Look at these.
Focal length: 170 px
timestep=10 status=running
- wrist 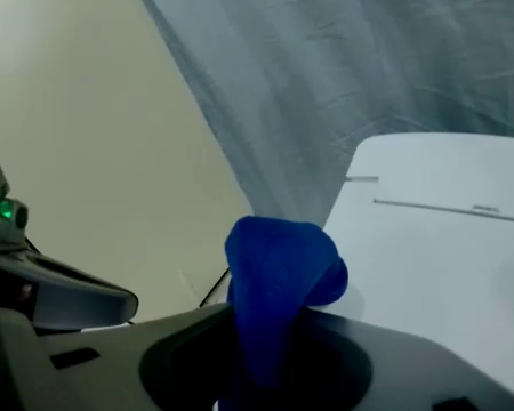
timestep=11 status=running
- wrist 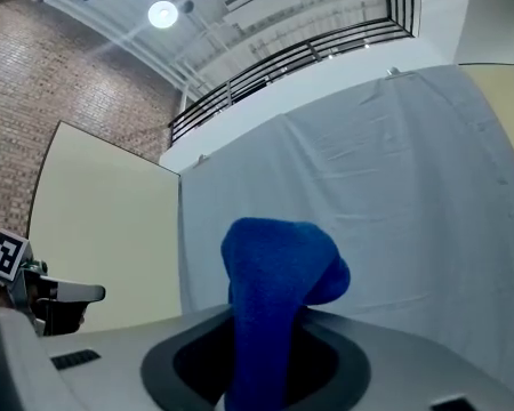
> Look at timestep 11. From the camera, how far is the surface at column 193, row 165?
approx. 1.226 metres
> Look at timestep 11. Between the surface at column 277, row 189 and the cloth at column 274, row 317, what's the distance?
approx. 0.733 metres
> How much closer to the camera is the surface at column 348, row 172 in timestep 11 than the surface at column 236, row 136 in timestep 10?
0.097 metres
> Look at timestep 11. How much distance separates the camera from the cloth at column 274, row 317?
approx. 0.071 metres
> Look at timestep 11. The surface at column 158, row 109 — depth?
approx. 3.131 metres
